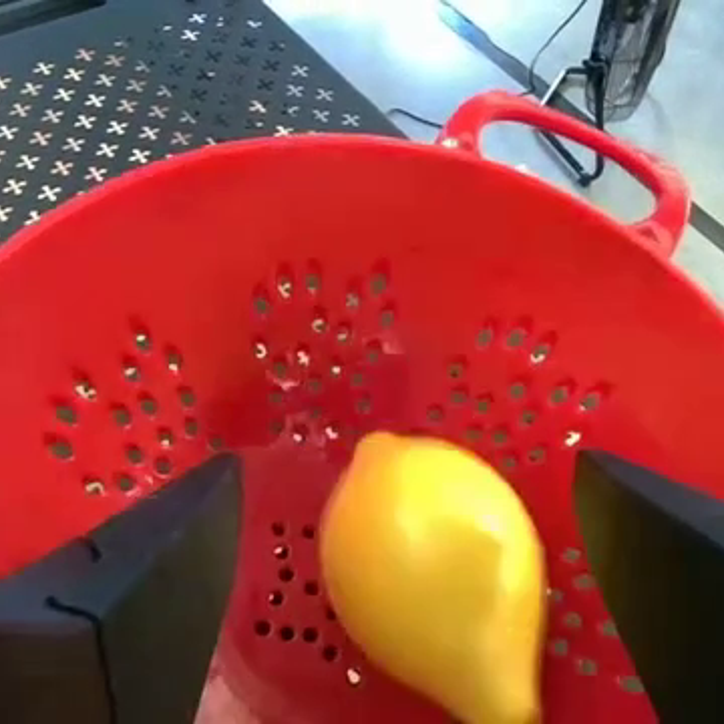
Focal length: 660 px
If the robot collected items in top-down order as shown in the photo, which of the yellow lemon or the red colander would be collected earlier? the red colander
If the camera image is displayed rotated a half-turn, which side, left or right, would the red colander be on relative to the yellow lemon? right
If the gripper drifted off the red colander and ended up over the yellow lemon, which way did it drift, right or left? right
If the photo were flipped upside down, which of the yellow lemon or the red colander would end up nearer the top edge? the yellow lemon
